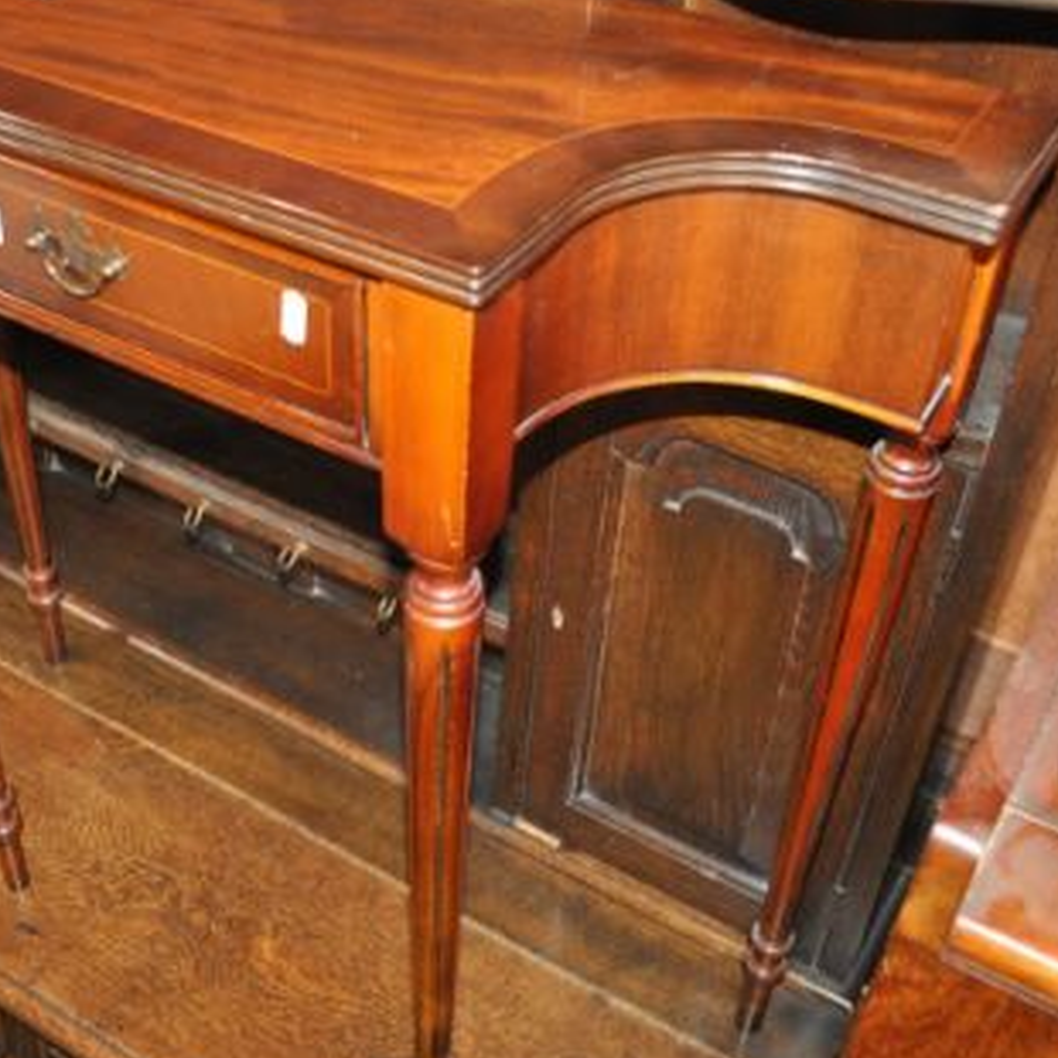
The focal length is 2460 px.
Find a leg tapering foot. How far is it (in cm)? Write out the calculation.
Position in the image: (841, 694)
Edge pixels: (745, 1028), (916, 448)
Size in the image = √((916 - 745)² + (1028 - 448)²) = 605 px
Actual size ≈ 44.5 cm
Distance = focal length × actual size / size in the image = 2460 × 44.5 / 605 = 180.9 cm
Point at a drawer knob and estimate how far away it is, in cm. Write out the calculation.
Position in the image: (76, 257)
Edge pixels: (29, 233), (117, 278)
Size in the image = √((117 - 29)² + (278 - 233)²) = 99 px
Actual size ≈ 6.6 cm
Distance = focal length × actual size / size in the image = 2460 × 6.6 / 99 = 164.0 cm
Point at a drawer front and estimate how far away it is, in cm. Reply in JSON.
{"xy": [155, 288], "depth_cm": 161.9}
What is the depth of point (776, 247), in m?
1.59
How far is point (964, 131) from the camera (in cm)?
157.0
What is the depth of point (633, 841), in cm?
217.8
